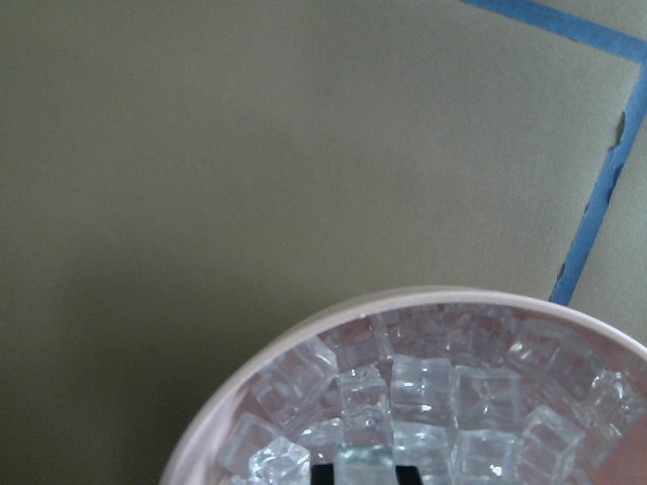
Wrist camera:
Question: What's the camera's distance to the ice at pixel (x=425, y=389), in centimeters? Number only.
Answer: 18.8

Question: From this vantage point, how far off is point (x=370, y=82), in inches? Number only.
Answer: 8.9

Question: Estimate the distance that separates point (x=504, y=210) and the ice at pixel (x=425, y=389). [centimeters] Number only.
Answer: 10.2

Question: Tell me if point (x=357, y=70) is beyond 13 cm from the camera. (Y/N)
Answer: Y

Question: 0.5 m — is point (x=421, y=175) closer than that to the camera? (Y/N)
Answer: Y

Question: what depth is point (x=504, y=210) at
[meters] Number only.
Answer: 0.235

